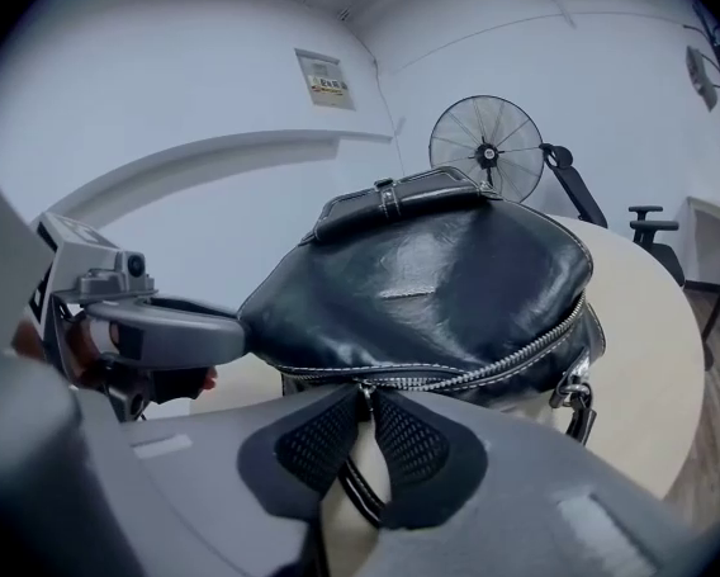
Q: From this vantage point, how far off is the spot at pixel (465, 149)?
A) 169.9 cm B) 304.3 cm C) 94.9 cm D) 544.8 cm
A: C)
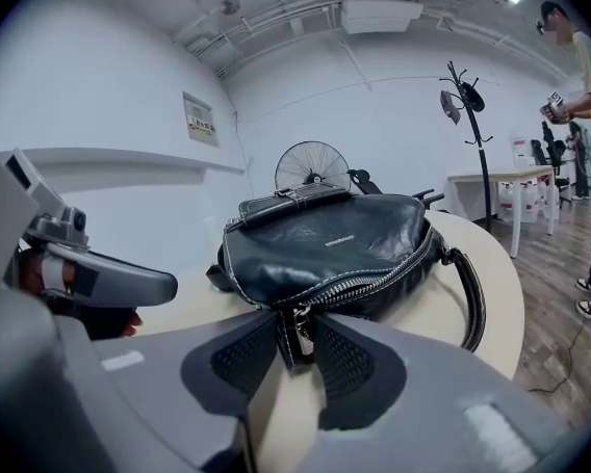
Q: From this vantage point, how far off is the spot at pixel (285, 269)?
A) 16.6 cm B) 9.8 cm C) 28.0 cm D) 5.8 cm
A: B)
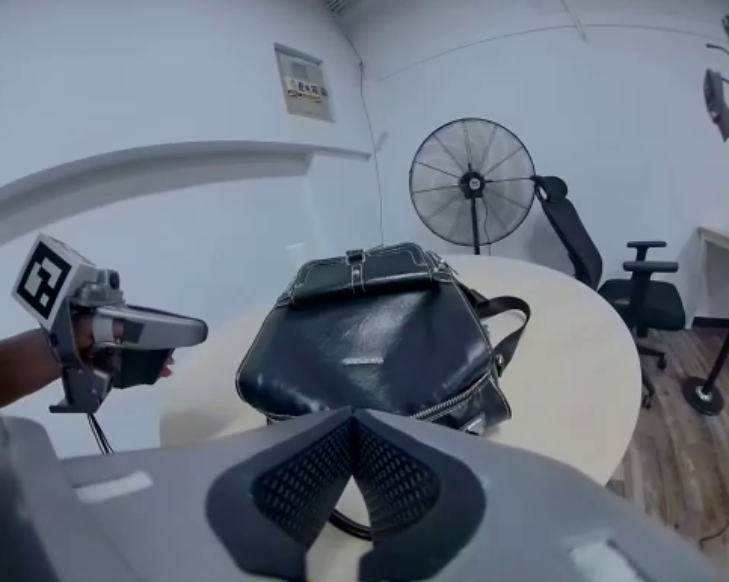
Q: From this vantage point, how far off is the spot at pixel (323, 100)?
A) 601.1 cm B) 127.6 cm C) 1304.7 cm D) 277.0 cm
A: B)
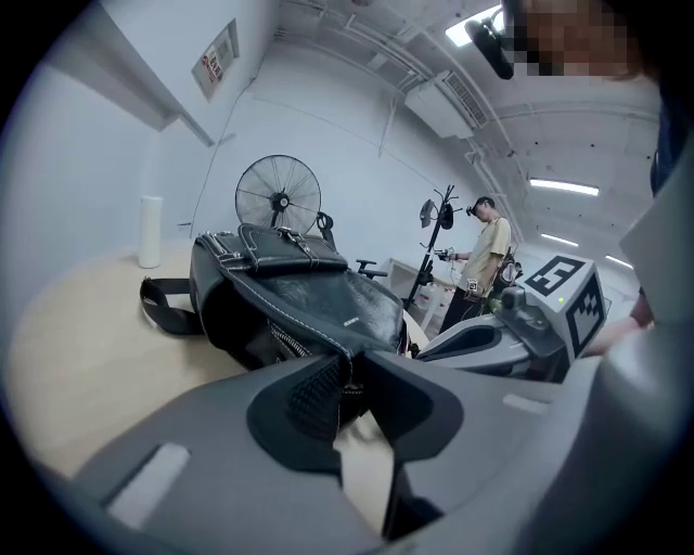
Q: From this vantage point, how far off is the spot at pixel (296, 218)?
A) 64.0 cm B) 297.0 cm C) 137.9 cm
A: C)
